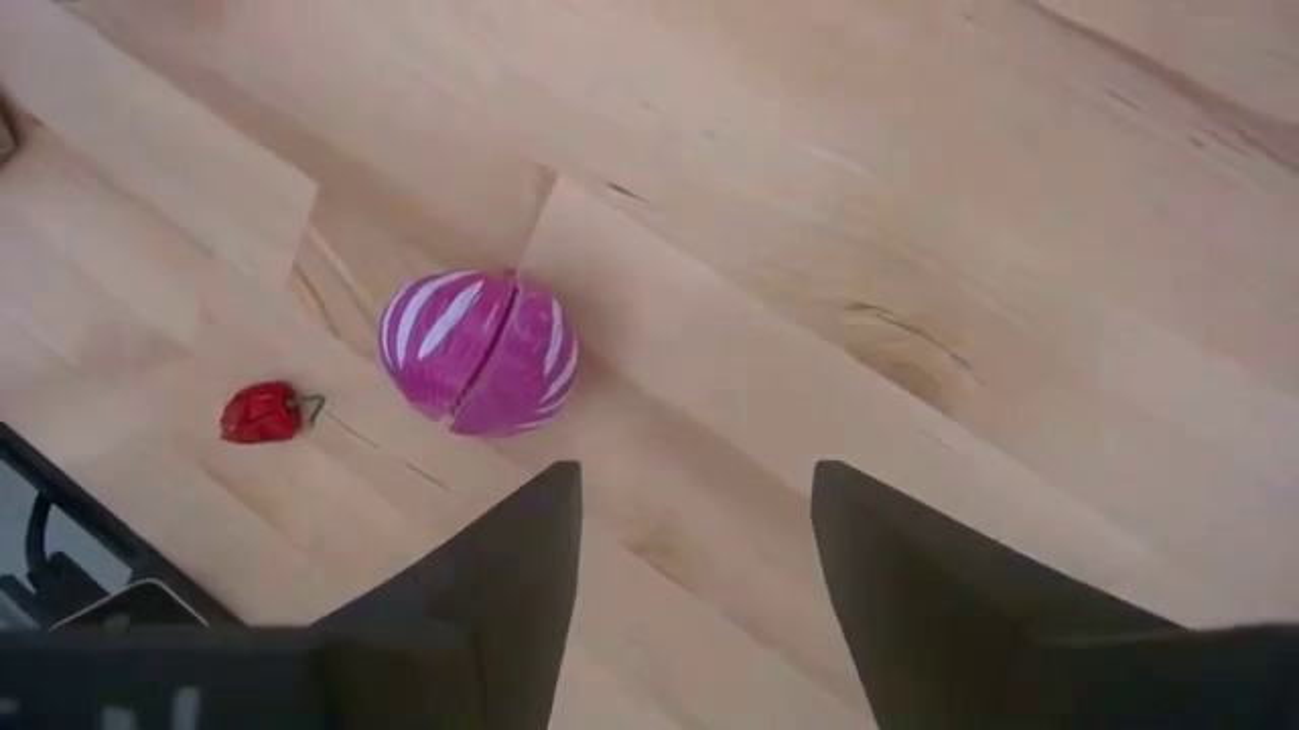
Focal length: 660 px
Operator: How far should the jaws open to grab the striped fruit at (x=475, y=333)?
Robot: 5 centimeters.
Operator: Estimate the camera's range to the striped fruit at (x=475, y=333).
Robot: 17 centimeters.
